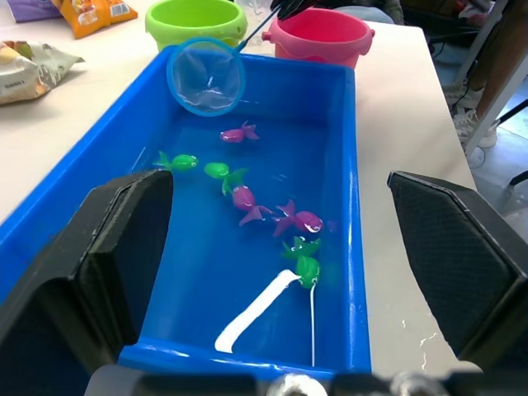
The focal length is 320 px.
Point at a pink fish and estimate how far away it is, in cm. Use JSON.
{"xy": [246, 131], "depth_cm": 32.9}
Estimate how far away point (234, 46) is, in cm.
34.5
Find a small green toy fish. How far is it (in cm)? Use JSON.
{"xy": [217, 169], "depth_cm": 28.3}
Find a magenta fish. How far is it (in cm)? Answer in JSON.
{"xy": [244, 201], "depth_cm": 25.5}
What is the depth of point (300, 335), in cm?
19.7
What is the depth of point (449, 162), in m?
0.353
